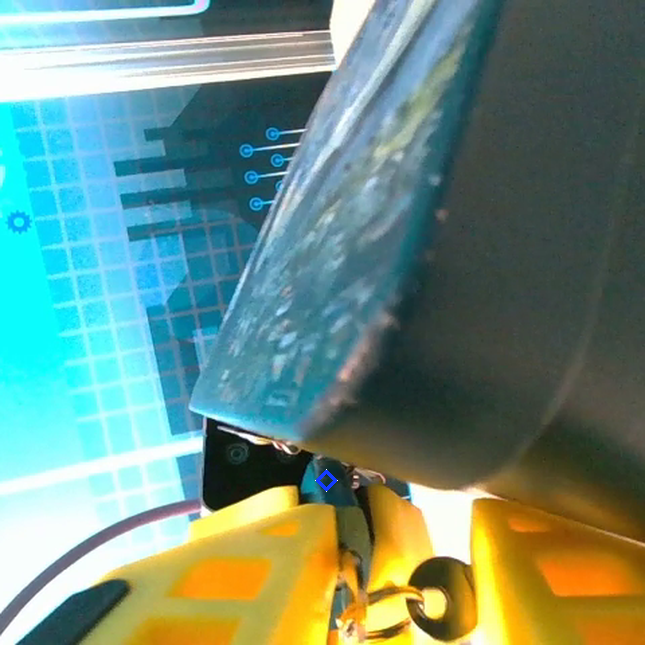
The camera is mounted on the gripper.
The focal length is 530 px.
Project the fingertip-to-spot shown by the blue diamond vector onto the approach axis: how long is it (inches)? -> Roughly 0.6 inches.
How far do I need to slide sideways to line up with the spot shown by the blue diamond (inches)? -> Left: 0.6 inches.
